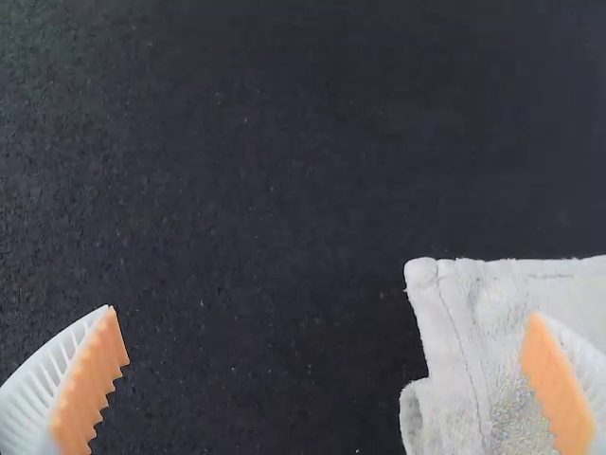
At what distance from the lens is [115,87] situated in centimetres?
23.6

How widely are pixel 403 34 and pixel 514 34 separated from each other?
0.275ft

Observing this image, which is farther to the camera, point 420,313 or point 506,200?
point 506,200

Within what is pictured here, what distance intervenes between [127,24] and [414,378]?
24.0 cm

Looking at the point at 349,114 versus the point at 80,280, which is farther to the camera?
the point at 349,114

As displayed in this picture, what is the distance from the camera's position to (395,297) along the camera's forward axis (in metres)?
0.212

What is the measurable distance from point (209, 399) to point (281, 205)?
0.087 m

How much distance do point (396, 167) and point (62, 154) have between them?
0.160 metres

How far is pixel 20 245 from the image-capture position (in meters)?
0.194

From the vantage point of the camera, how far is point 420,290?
0.207 meters

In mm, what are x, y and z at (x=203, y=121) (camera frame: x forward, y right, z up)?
(234, -58, 54)

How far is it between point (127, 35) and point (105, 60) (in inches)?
0.84

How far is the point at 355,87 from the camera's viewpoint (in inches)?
10.08

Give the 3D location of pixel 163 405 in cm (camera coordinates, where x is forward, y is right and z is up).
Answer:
(17.9, -6.2, -6.3)

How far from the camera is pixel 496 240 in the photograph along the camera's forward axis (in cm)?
23.1

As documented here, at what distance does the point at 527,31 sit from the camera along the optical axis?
1.005 ft

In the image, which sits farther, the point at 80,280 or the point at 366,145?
the point at 366,145

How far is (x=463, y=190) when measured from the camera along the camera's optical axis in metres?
0.240

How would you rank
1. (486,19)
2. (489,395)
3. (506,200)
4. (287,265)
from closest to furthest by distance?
(489,395)
(287,265)
(506,200)
(486,19)

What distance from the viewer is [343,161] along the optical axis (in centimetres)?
23.6

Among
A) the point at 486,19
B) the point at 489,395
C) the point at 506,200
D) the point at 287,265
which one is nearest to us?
the point at 489,395

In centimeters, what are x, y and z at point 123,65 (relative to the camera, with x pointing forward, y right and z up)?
(24.3, -10.7, 9.0)

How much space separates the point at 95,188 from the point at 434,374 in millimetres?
164
